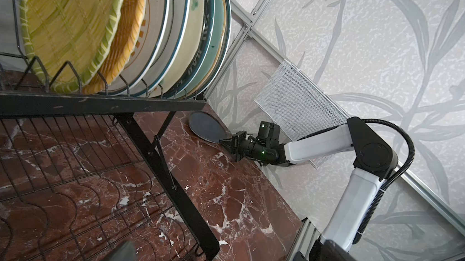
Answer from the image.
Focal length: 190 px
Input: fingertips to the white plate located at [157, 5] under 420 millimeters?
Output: Yep
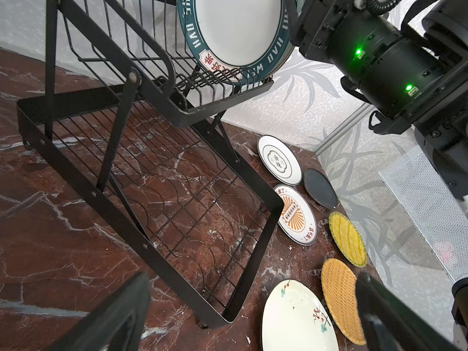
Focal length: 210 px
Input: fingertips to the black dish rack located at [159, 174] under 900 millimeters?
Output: Yep
